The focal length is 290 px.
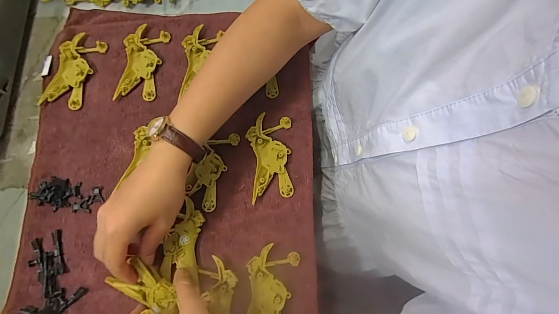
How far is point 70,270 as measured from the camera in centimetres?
32.3

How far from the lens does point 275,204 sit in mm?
342

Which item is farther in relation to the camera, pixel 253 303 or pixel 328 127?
pixel 328 127

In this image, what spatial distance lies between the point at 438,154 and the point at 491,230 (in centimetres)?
5.6

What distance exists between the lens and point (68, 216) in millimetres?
334

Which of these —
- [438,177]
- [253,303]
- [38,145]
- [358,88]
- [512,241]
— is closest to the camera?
[512,241]

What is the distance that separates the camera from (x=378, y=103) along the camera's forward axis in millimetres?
252

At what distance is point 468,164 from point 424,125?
41mm

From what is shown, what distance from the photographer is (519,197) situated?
0.167 m

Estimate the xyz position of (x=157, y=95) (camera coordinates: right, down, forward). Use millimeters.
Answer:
(-158, -79, 371)

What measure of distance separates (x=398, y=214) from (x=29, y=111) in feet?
1.486

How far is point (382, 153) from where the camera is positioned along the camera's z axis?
255 mm

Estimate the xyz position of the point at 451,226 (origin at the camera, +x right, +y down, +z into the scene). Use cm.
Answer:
(11.6, 4.7, 20.1)

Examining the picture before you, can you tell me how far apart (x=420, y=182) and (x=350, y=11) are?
0.160 m

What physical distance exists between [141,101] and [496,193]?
1.215 ft

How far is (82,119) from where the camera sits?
0.363 metres

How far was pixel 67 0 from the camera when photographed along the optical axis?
1.298 feet

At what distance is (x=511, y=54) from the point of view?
16.5 cm

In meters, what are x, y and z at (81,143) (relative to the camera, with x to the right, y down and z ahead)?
(-0.246, -0.017, 0.355)

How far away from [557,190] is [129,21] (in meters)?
0.464

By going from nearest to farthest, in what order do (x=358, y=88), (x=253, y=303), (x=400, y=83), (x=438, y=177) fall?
(x=438, y=177), (x=400, y=83), (x=358, y=88), (x=253, y=303)

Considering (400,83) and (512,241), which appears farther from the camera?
(400,83)

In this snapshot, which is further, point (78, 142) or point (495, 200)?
point (78, 142)
